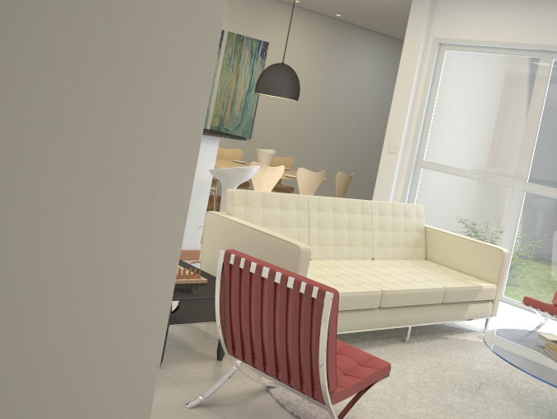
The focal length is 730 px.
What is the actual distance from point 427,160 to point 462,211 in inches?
29.7

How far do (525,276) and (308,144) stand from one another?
5164 mm

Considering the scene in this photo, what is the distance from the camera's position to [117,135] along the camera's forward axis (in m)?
1.85

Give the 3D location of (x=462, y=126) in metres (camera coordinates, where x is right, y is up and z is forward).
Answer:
(2.07, 0.95, 8.33)

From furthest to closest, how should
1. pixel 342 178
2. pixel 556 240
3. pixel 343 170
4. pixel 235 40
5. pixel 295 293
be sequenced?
pixel 343 170 → pixel 235 40 → pixel 342 178 → pixel 556 240 → pixel 295 293

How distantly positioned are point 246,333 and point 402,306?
6.90 feet

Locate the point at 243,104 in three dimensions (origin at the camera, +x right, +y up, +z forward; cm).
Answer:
(-52, 159, 1098)

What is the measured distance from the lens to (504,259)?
6304mm

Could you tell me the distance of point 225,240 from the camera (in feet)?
16.6

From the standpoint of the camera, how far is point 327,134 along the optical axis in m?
12.4

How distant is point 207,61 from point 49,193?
569 millimetres

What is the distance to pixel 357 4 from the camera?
399 inches

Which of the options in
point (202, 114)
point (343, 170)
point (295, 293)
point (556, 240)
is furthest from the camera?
point (343, 170)

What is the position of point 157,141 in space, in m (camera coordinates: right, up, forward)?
(-0.33, 0.18, 1.94)

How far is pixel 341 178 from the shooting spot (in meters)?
9.62

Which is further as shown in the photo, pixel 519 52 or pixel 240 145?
pixel 240 145

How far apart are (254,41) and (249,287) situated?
785 cm

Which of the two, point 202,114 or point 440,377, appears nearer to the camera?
point 202,114

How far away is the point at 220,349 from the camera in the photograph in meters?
4.43

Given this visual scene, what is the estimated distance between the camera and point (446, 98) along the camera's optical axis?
8486 millimetres

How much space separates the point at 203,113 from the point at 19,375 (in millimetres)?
832

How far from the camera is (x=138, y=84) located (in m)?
1.86

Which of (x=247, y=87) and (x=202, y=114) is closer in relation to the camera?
(x=202, y=114)
